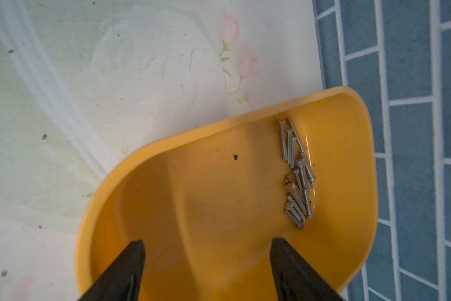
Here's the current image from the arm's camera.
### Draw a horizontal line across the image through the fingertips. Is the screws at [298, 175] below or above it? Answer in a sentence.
The screws at [298, 175] appears above the fingertips in the image.

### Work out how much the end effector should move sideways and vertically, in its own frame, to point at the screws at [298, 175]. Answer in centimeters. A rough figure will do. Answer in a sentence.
In the gripper's frame, pointing the fingers straight at the screws at [298, 175] calls for a shift of 11cm to the right and 5cm down.

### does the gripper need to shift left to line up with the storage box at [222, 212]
Nope

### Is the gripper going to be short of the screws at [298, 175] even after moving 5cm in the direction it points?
Yep

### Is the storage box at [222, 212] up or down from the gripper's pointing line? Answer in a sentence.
In the gripper's frame, the vertical direction toward the storage box at [222, 212] is down.

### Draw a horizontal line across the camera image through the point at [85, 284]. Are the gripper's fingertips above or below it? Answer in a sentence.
In the camera image, the gripper's fingertips are above the point at [85, 284].

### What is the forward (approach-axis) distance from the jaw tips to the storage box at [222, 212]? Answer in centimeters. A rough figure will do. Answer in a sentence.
Along the tool axis, the storage box at [222, 212] sits beyond the tool tip by 7cm.

